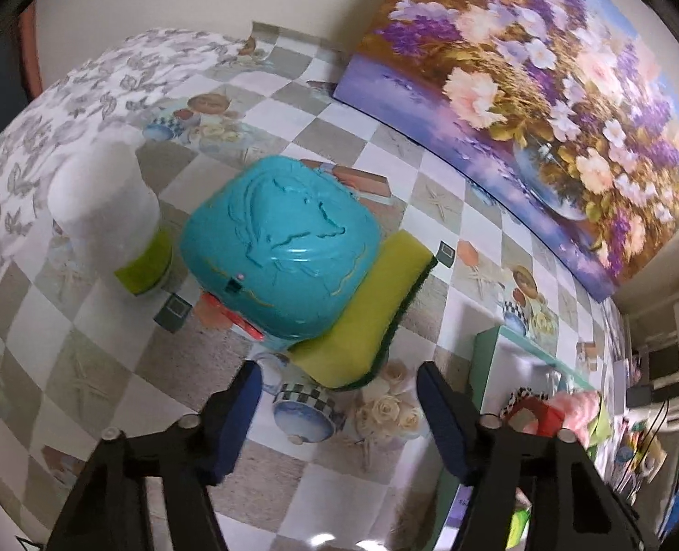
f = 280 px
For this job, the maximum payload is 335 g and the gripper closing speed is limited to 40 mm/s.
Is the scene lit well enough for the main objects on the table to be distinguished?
Yes, the lighting is sufficient for the main objects to be clearly distinguished.
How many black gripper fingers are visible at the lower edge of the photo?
Two black gripper fingers are visible.
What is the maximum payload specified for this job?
The maximum payload specified is 335 g.
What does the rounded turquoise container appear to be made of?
Glossy moulded plastic
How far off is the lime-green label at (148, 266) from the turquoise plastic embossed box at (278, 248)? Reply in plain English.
My estimate is 88 millimeters.
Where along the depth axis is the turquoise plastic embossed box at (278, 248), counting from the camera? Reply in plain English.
Roughly 116 millimeters from the viewpoint.
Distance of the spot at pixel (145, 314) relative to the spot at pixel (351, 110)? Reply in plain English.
My estimate is 323 millimeters.
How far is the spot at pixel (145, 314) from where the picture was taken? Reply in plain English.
Approximately 162 millimeters.
